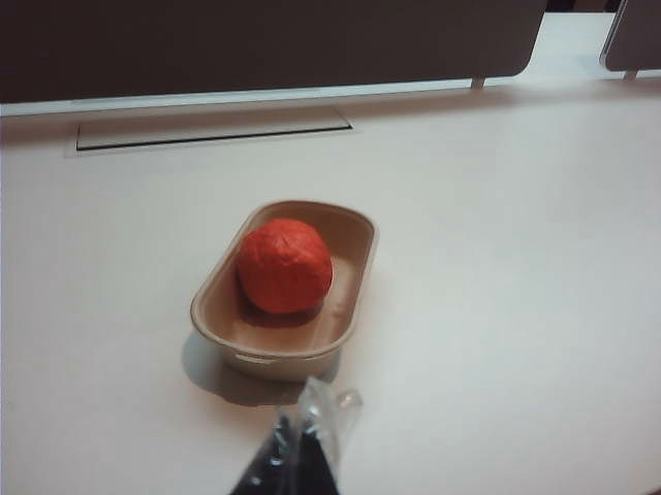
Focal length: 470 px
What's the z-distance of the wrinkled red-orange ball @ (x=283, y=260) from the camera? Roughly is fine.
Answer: ~34 cm
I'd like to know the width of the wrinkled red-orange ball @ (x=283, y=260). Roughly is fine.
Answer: ~7 cm
